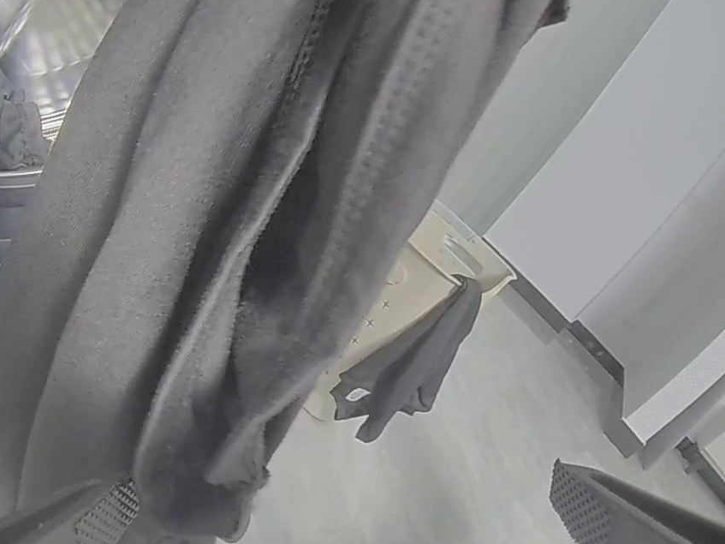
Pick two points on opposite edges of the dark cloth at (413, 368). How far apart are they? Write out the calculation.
Real size ≈ 23.6 cm
Edges: (354, 417), (476, 318)
Apparent size = √((476 - 354)² + (417 - 318)²) = 157 px
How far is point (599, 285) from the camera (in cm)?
212.5
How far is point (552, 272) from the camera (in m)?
2.244
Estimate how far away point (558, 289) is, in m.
2.233
